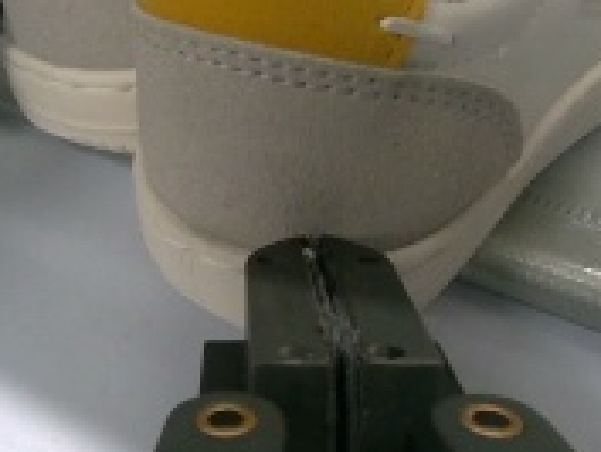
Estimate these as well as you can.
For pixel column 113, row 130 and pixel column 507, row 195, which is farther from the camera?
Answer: Pixel column 113, row 130.
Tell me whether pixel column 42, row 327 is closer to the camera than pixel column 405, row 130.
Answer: No.
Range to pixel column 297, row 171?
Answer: ~8.8 centimetres.
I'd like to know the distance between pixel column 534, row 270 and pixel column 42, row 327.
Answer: ~10.0 centimetres.
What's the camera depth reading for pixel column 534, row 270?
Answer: ~14.6 centimetres.
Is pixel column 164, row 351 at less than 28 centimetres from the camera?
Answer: Yes.
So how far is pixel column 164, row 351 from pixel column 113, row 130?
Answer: ~4.7 centimetres.
